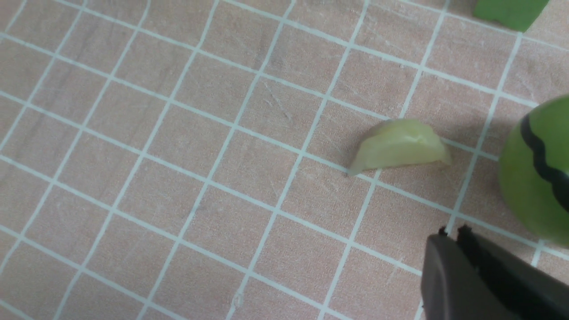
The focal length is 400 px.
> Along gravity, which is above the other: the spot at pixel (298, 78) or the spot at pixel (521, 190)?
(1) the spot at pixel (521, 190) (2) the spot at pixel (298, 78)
1
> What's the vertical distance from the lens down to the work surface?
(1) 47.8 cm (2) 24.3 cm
2
